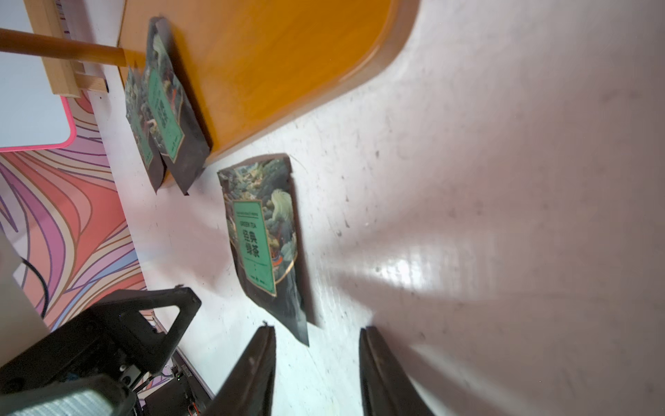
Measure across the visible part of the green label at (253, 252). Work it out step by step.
Real size ~ 4.9 cm
Edge pixels: (244, 201), (260, 287)
Size in the image = sqrt((260 - 244)**2 + (287 - 201)**2) = 87 px
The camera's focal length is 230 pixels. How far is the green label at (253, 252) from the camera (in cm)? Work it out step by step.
Distance from the camera = focal length * real size / size in the image = 230 * 4.9 / 87 = 13.0 cm
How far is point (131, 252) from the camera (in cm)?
60.7
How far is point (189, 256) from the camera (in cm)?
25.7
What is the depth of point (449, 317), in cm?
7.2
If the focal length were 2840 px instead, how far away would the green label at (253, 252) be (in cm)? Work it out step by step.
Distance from the camera = focal length * real size / size in the image = 2840 * 4.9 / 87 = 160.0 cm
